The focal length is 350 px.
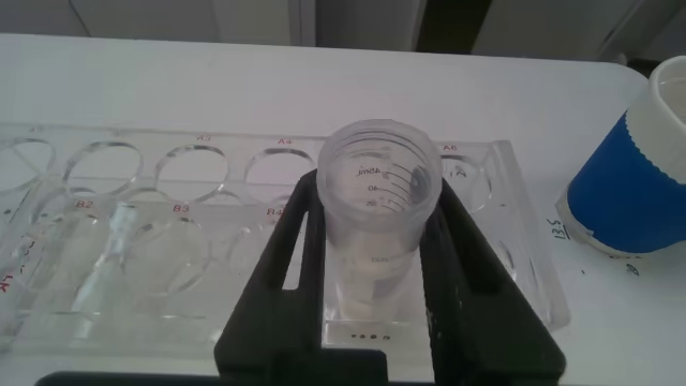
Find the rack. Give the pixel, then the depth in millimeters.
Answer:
(161, 214), 197 millimeters

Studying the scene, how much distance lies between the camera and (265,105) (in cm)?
25.1

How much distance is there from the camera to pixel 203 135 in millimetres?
234

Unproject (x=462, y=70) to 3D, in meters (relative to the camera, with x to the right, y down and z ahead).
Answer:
(0.100, -0.104, 0.284)

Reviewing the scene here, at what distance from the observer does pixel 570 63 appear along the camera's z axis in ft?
0.981

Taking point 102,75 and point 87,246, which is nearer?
point 87,246

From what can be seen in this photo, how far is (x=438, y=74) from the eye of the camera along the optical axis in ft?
0.919

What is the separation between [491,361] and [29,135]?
29.1 centimetres

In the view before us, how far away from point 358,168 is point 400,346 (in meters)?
0.099

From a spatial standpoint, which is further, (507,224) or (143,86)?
(143,86)

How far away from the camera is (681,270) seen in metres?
0.198

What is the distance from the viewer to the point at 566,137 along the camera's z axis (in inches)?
9.86

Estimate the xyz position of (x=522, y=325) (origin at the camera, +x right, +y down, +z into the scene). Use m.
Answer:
(0.036, 0.025, 0.068)

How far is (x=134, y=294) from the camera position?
0.566 feet

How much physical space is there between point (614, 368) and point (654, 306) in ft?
0.155

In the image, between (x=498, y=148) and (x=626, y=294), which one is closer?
(x=626, y=294)

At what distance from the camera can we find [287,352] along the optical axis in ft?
0.211

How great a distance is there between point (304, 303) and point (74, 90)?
272 millimetres
